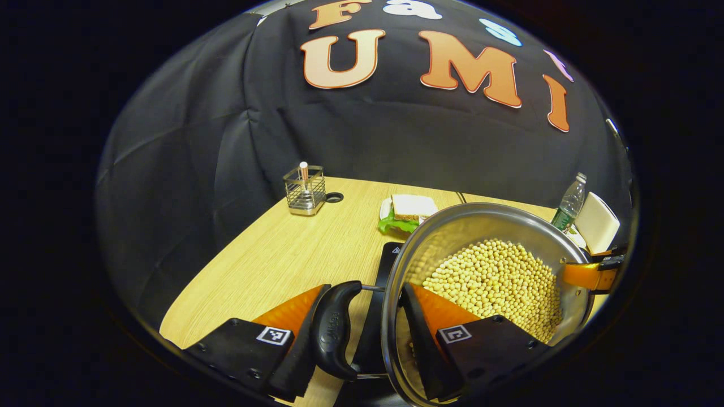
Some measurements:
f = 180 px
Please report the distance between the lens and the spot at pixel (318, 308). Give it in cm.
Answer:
9.5 cm.
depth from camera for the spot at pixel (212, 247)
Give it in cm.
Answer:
44.5 cm.
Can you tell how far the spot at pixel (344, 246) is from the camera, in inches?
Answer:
12.1 in.
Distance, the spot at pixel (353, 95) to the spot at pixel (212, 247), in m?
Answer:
0.750 m.
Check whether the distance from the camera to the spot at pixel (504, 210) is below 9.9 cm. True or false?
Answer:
False.
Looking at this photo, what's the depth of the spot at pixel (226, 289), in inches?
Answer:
7.2 in.
